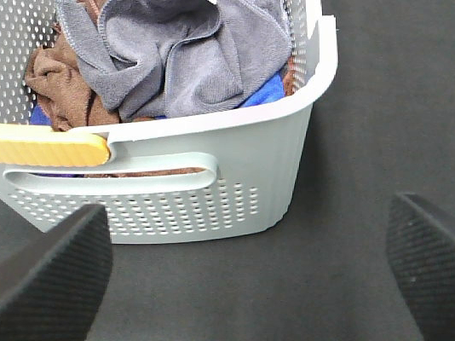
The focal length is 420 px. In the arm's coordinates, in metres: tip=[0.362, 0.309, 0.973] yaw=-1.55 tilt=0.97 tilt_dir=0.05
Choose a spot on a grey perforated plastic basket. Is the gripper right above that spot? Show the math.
Grey perforated plastic basket: pixel (249, 148)
Where the gripper would land: below the picture
Error right in the picture: about 0.002 m
Error up in the picture: about 0.077 m
Picture right, in the arm's axes = (cos(yaw), sin(yaw)) = (cos(-1.55), sin(-1.55)) = (0.021, -1.000)
Picture up, in the arm's axes = (-sin(yaw), cos(yaw)) = (1.000, 0.021)
Move = error right * picture right + error up * picture up = 0.002 * (0.021, -1.000) + 0.077 * (1.000, 0.021) = (0.077, 0.000) m
New position = tip + move = (0.362, 0.309) + (0.077, 0.000) = (0.439, 0.309) m
Distance to move = sqrt(0.077^2 + 0.000^2) = 0.077 m
Lined up (within 0.02 m)? 0.077 >= 0.02, so no
